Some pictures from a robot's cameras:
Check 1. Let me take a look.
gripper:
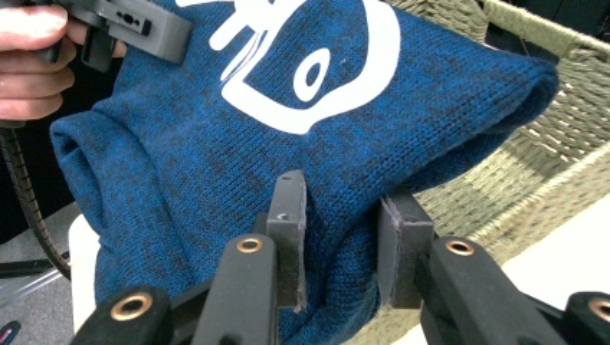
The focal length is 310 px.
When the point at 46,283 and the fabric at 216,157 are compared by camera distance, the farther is the point at 46,283.
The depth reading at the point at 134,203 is 5 inches.
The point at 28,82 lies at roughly 7 inches from the camera.
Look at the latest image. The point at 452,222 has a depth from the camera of 12 inches.
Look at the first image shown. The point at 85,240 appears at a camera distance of 15 inches.
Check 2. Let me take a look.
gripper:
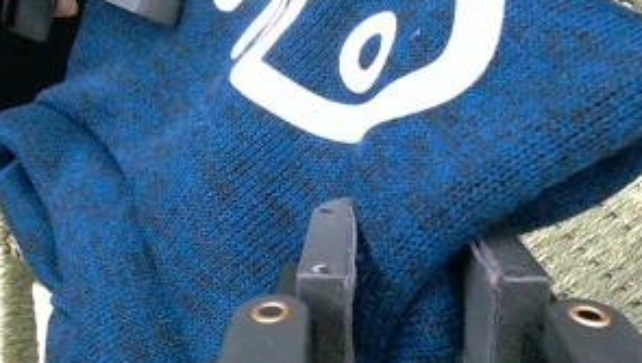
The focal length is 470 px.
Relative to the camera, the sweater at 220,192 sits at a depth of 5 inches.
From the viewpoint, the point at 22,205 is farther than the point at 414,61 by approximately 3 inches.
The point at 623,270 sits 9 inches from the camera.
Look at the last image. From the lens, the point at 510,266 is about 3 inches away.
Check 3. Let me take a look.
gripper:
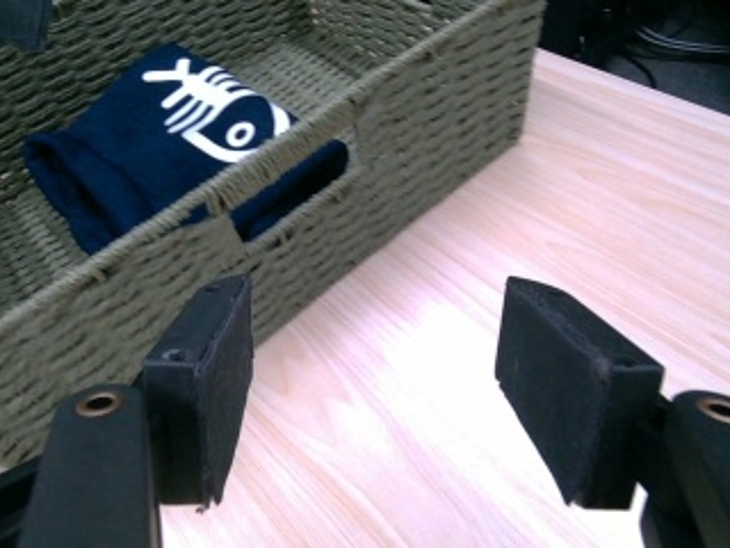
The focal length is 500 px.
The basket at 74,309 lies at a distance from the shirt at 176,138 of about 7 inches.
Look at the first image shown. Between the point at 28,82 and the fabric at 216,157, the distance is 6 inches.
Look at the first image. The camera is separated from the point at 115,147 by 6 inches.
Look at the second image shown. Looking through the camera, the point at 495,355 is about 3 inches away.
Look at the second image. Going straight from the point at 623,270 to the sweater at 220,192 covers 8 inches.
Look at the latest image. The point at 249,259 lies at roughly 10 inches from the camera.
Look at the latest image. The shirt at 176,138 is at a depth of 13 inches.
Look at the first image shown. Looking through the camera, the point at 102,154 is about 6 inches away.
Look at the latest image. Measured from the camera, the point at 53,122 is 15 inches away.
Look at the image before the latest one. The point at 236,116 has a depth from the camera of 5 inches.
